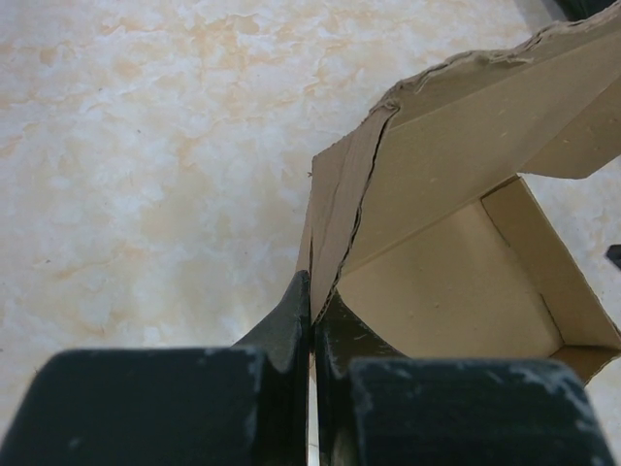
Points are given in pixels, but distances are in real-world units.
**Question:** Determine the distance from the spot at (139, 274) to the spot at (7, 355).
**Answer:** 0.116 m

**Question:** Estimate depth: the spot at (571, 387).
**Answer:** 0.032 m

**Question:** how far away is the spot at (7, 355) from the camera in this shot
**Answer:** 0.302 m

